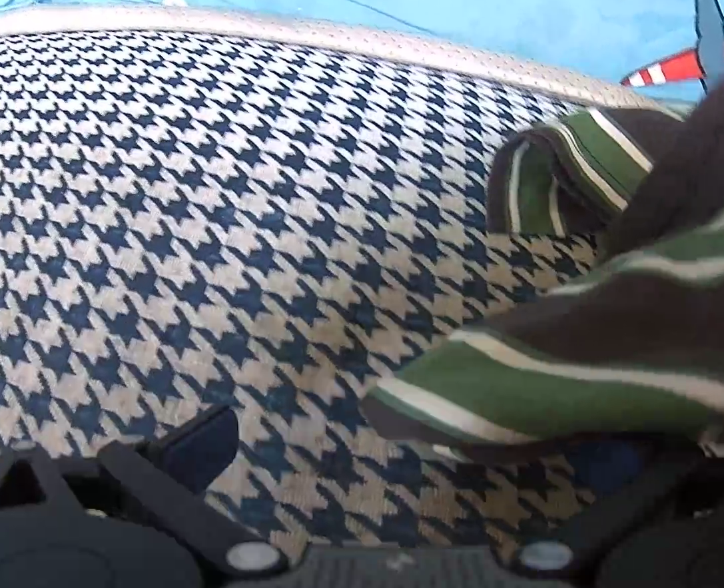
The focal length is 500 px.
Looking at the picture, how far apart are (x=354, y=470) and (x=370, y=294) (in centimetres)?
8.0

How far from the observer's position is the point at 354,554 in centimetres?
6.1

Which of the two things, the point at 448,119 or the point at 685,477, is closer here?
the point at 685,477

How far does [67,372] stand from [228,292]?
0.263 ft

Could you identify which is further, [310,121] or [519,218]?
[310,121]

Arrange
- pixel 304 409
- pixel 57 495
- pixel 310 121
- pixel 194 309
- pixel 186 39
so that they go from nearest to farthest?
1. pixel 57 495
2. pixel 304 409
3. pixel 194 309
4. pixel 310 121
5. pixel 186 39

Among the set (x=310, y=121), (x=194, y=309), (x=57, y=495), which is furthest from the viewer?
(x=310, y=121)

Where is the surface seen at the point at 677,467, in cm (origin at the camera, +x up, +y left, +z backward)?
(-3.3, -5.9, -7.6)

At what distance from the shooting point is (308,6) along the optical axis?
36.2 cm

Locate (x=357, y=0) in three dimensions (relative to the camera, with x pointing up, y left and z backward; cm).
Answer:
(24.1, 0.8, -35.8)

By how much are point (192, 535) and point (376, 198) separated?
212mm

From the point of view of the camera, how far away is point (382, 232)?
24.4cm

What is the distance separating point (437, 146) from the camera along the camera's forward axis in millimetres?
290

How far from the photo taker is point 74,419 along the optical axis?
16.8cm

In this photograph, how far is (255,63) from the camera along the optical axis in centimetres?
32.1

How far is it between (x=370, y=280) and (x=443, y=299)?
0.113ft

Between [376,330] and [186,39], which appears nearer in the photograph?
[376,330]

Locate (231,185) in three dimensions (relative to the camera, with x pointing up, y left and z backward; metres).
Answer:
(0.056, 0.068, -0.249)

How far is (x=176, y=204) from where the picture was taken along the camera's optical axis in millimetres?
237

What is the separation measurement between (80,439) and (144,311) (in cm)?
6.3

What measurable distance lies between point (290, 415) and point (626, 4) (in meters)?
0.423

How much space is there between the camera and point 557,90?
14.20 inches

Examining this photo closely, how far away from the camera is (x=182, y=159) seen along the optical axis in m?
0.255
